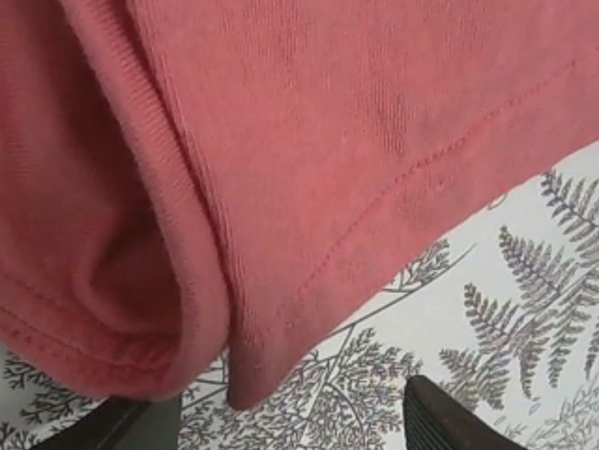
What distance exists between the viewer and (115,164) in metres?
0.11

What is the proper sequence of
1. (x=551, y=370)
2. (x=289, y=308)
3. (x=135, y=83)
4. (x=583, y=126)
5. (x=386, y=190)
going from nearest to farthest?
(x=135, y=83), (x=289, y=308), (x=386, y=190), (x=583, y=126), (x=551, y=370)

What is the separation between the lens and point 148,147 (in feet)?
0.30

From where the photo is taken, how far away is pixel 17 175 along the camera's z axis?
0.360 feet

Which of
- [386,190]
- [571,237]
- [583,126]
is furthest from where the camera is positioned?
[571,237]

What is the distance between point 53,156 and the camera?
4.34 inches

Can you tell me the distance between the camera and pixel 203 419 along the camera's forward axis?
168 millimetres

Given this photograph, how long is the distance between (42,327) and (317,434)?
9.4cm

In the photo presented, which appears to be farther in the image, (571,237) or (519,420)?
(519,420)

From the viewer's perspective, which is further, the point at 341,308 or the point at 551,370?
the point at 551,370

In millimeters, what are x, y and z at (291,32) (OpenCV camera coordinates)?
(-1, -28, 110)

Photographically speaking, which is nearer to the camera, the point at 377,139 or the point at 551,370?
the point at 377,139

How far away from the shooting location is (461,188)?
0.16 metres

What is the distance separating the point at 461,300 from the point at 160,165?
0.13 meters

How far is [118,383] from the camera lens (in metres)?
0.12

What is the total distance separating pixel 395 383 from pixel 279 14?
0.12m

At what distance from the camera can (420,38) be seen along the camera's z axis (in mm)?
130

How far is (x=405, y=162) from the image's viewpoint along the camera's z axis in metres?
0.14

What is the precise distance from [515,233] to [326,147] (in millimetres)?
97

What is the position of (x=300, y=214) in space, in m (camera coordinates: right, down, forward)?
(0.000, -0.001, 0.118)

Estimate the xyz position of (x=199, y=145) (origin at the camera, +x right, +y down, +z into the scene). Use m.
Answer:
(-0.013, -0.010, 0.098)

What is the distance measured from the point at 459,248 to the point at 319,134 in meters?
0.08
